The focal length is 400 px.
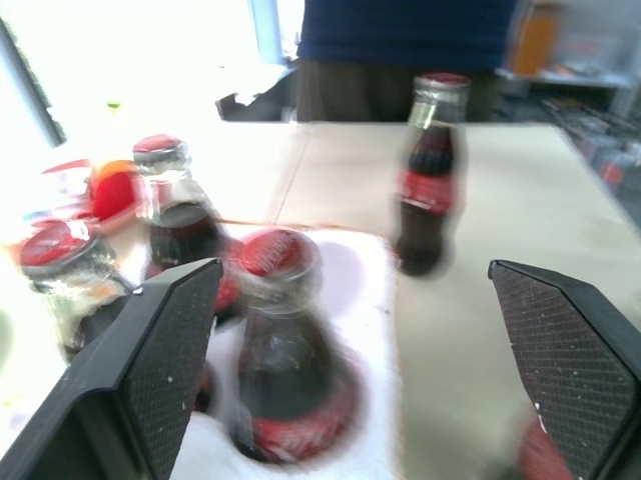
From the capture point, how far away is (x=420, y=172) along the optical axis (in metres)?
0.319

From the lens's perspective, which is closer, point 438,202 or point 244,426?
point 244,426

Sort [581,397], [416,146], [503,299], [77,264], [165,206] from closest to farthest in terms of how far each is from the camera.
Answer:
[581,397]
[503,299]
[77,264]
[165,206]
[416,146]

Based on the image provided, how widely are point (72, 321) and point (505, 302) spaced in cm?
16.7

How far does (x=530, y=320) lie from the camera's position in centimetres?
8.4

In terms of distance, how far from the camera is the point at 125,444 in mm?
60

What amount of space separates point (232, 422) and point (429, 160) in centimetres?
23.7

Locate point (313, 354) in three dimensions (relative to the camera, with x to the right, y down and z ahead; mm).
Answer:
(-3, 50, 175)

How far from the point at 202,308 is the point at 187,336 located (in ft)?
0.033

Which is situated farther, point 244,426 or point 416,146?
point 416,146

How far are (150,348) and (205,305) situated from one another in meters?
0.025

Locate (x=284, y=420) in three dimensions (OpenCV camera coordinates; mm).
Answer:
(-15, 77, 168)

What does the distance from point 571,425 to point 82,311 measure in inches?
6.92

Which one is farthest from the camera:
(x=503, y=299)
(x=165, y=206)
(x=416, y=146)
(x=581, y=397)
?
(x=416, y=146)

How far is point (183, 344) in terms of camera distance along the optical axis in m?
0.076

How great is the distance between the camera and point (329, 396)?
17.7 cm

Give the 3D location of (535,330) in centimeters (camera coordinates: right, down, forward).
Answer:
(4.5, 1.9, 8.2)

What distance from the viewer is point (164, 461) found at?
68 mm

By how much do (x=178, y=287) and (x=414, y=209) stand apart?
0.283 meters

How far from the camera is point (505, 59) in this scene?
661mm

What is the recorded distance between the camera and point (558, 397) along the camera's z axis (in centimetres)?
7.5

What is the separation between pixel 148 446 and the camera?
63 mm

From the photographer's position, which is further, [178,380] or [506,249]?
[506,249]
